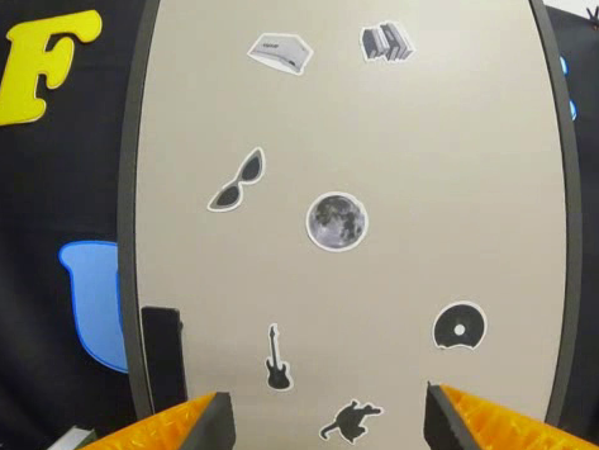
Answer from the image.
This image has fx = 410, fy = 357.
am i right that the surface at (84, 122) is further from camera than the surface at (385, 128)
Yes

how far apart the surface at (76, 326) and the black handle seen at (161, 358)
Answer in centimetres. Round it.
Around 51 centimetres

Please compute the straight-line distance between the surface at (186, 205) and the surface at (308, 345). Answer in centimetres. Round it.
Around 15 centimetres

